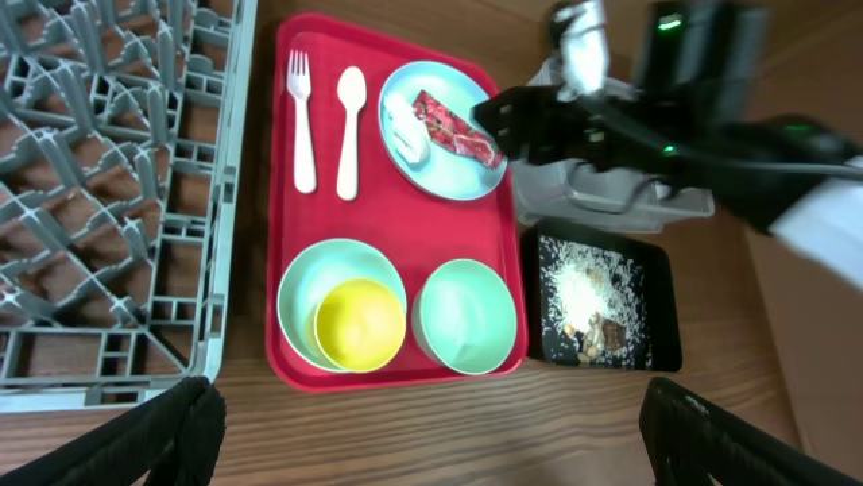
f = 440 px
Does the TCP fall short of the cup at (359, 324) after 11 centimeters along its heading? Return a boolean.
True
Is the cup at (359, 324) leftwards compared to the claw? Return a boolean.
True
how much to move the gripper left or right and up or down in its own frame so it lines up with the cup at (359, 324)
Left: 5.9 centimeters, then down: 14.3 centimeters
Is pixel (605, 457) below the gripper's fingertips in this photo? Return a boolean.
True
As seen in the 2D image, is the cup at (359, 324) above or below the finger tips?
Above
